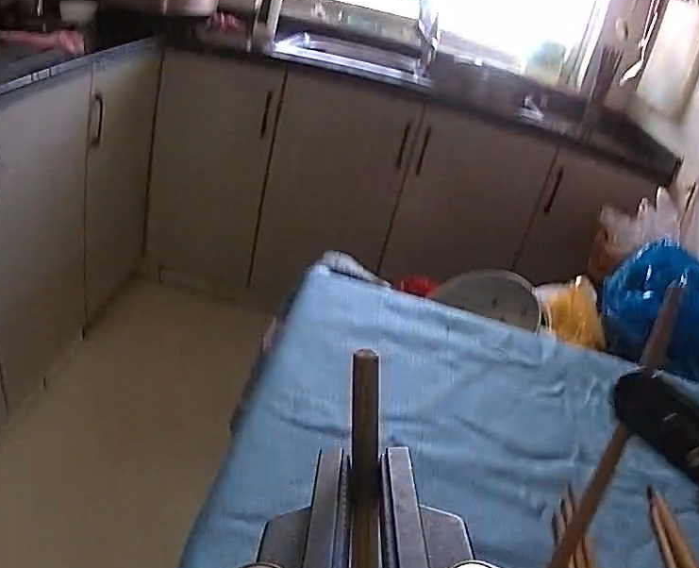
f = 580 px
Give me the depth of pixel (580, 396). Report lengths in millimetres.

560 millimeters

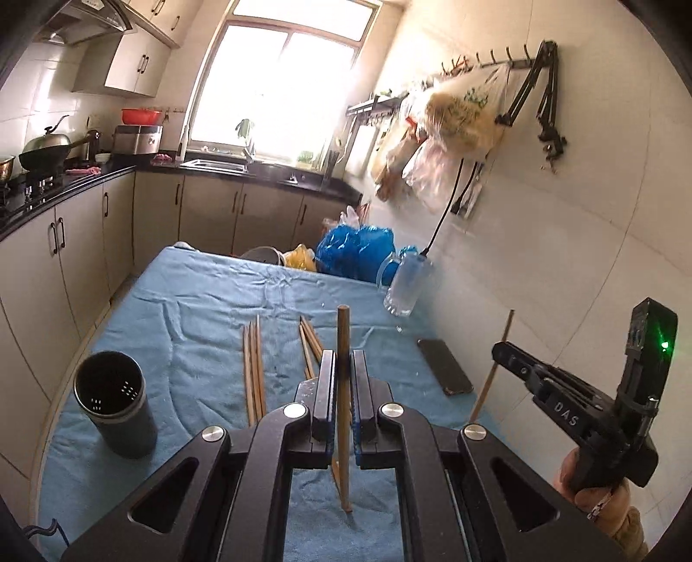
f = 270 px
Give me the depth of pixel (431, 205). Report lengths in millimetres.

808 millimeters

